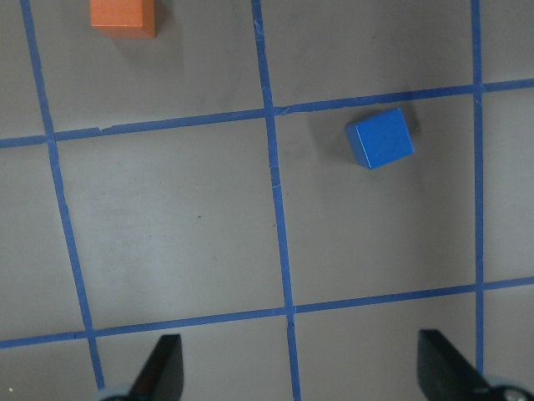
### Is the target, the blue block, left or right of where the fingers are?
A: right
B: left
A: right

